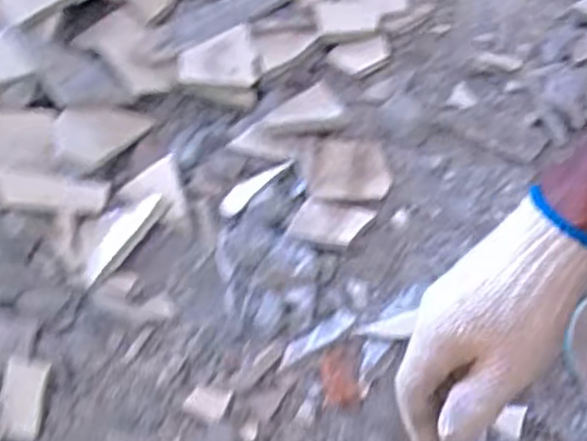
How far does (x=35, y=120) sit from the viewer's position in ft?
2.111

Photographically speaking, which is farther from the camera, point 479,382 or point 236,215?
point 236,215

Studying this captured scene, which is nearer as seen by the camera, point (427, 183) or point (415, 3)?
point (427, 183)

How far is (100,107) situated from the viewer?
66.6 cm

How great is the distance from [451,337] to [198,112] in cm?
36.6

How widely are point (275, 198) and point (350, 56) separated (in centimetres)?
16.4

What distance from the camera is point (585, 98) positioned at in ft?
2.068

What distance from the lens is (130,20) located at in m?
0.714

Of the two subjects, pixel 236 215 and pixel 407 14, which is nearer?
pixel 236 215

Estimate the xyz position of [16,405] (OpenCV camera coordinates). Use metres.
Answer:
(-0.214, 0.142, 0.570)

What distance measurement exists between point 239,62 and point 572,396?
395 mm

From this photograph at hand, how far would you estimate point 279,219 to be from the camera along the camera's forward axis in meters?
0.618

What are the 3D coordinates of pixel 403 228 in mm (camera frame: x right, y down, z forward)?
(94, 7, 616)

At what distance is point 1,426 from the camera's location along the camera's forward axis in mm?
565

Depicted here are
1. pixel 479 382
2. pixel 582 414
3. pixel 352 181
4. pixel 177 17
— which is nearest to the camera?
pixel 479 382

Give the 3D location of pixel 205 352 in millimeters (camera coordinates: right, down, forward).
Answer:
(-71, 107, 590)

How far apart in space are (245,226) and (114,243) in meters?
0.113

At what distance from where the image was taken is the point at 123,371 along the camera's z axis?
587mm

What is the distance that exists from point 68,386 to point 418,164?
0.344 m

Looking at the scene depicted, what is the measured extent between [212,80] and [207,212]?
0.393 feet

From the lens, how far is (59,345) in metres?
0.592

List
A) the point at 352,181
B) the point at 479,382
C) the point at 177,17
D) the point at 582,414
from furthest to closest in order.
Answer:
the point at 177,17 → the point at 352,181 → the point at 582,414 → the point at 479,382

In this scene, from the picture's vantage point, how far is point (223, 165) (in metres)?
0.645
